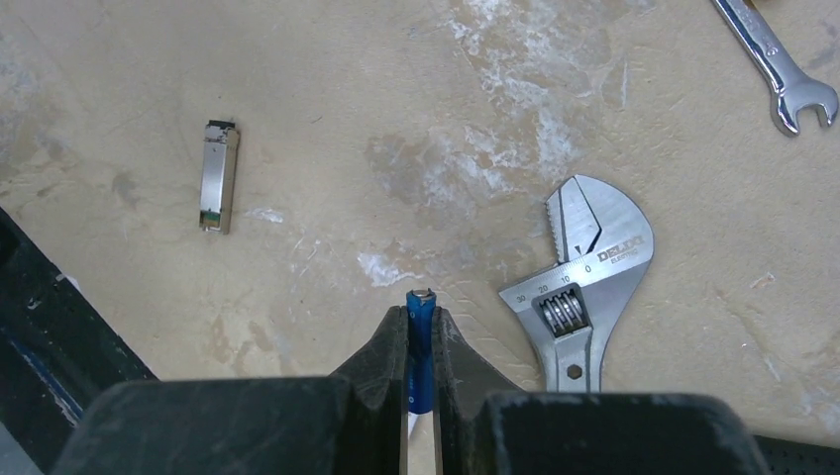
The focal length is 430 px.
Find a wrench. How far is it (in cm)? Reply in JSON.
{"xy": [585, 276], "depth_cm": 17.8}
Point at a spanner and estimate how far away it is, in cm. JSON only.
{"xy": [783, 68], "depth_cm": 17.0}
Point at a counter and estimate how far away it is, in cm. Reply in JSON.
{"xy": [297, 99], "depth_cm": 22.1}
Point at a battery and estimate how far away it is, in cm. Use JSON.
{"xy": [418, 341], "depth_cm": 11.1}
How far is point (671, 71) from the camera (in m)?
0.183
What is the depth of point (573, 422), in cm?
3.2
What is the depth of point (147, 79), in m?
0.240
